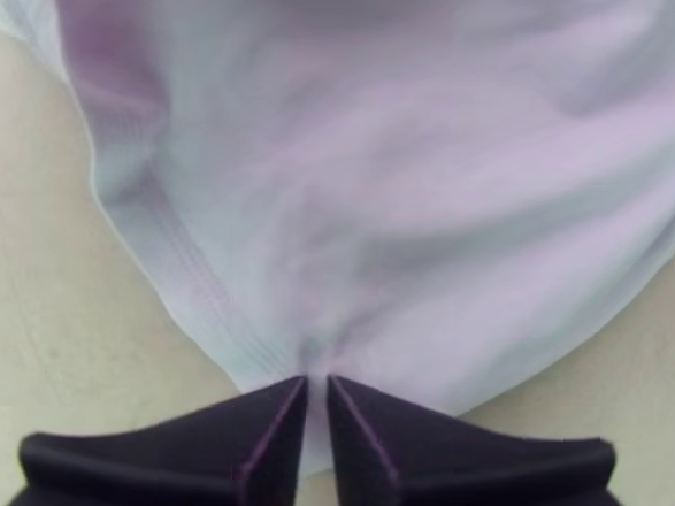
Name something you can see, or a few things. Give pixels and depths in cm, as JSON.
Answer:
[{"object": "pale t-shirt", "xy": [482, 193], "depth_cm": 10.4}]

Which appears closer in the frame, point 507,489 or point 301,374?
point 507,489

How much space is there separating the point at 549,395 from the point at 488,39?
0.121 metres

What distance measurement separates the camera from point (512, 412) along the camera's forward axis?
122 millimetres

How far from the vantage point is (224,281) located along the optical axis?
0.109 m

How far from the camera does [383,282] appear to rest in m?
0.109

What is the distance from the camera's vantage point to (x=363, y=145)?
10.5cm

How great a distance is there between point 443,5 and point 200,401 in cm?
14.7

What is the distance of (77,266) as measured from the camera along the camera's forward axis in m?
0.109

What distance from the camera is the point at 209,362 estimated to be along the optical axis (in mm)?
114

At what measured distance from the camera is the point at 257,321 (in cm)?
11.0

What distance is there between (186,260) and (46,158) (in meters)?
0.063

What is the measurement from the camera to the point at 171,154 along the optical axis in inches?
4.08

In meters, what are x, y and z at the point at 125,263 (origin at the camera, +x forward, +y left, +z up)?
(0.109, 0.065, -0.003)

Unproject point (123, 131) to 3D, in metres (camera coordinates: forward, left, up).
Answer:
(0.096, 0.059, 0.035)

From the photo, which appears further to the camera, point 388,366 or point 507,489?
point 388,366

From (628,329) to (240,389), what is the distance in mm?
143
